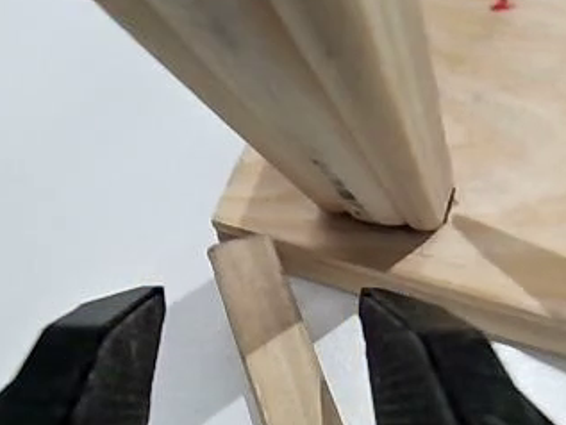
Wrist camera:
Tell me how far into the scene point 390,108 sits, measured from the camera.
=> Approximately 8.7cm
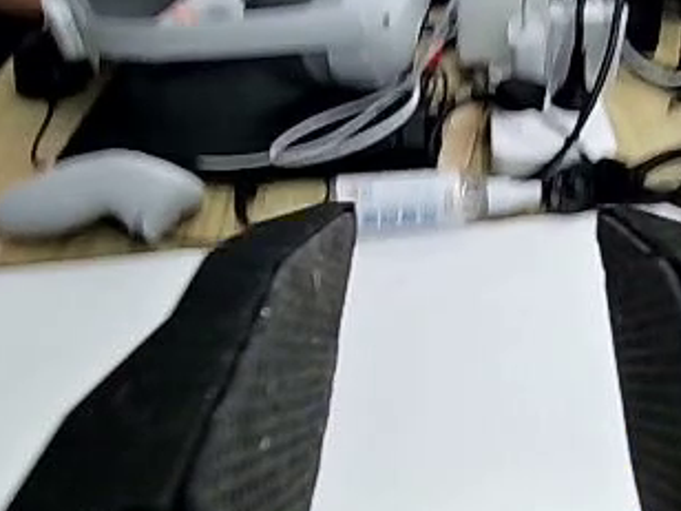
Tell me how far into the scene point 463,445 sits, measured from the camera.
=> Approximately 31.4cm
